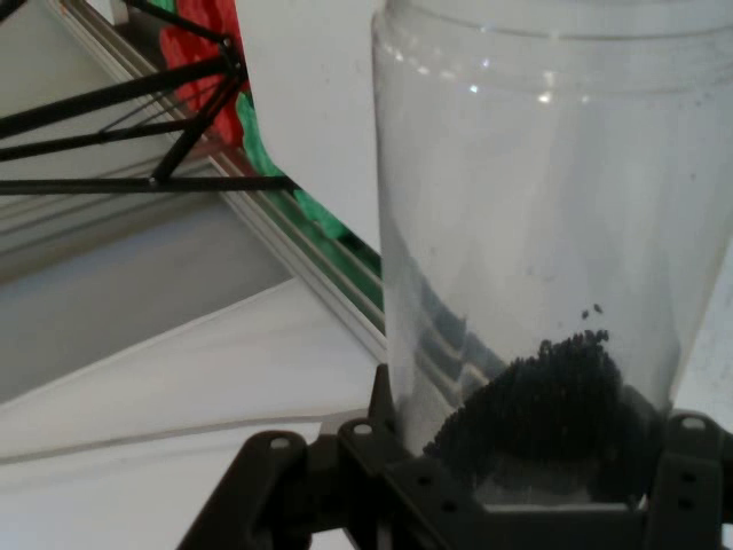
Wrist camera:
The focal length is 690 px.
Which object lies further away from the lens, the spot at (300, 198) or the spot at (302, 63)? spot at (300, 198)
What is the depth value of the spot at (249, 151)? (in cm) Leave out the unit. 100
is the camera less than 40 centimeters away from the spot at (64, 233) no
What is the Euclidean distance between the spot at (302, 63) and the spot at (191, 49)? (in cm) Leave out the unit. 51
